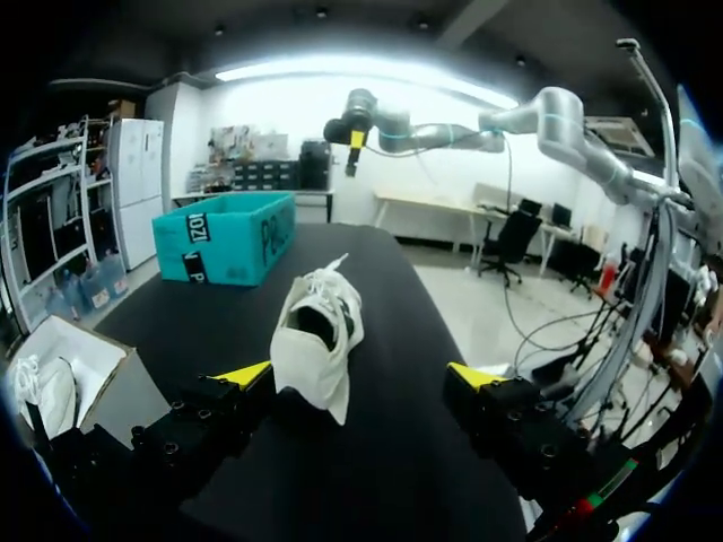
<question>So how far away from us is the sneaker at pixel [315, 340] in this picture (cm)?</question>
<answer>18 cm</answer>
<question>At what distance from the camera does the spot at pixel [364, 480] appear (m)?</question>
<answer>0.16 m</answer>
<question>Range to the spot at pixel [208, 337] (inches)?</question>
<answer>12 in</answer>
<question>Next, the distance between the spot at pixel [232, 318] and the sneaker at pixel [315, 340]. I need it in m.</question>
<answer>0.26 m</answer>
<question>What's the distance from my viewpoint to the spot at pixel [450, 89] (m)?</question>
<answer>2.47 m</answer>
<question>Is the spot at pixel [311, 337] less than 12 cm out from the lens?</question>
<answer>no</answer>
